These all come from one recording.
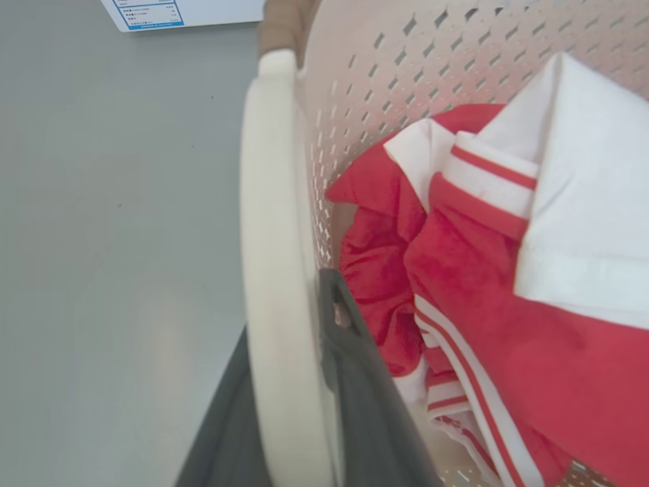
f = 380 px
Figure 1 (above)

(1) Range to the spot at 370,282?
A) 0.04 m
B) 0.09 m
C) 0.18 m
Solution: C)
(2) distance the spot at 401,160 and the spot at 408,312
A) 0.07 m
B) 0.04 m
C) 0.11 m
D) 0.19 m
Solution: A)
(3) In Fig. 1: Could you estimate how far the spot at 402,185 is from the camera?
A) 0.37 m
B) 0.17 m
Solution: B)
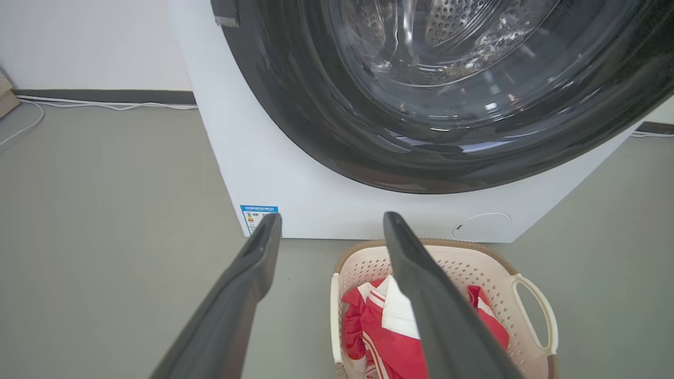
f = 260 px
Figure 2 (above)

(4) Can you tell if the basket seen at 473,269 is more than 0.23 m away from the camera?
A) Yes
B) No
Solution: A)
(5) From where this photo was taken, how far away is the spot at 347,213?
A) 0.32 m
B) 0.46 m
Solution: B)
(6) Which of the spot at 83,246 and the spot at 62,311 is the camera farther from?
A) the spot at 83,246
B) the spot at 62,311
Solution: A)
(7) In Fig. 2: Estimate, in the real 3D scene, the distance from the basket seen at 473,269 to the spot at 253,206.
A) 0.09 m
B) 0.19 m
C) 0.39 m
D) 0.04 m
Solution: C)
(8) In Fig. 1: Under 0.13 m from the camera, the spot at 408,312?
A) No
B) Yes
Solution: A)
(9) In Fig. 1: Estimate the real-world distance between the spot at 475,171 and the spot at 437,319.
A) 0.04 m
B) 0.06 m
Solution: B)
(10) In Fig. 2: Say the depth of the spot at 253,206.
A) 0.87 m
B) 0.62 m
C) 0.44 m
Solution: C)
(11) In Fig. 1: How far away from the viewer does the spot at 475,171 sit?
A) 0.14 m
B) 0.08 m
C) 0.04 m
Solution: A)
